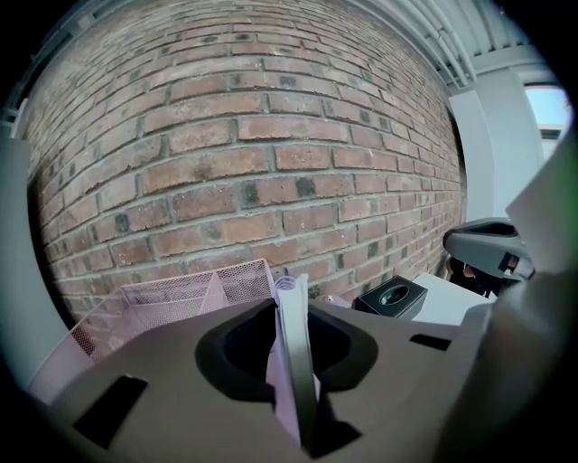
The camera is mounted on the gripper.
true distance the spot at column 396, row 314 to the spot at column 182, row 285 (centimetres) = 47.7
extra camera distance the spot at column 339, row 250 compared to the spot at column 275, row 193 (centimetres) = 6.3
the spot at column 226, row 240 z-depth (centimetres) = 22.5
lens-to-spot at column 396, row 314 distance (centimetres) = 25.0
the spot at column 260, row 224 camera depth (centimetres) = 23.7
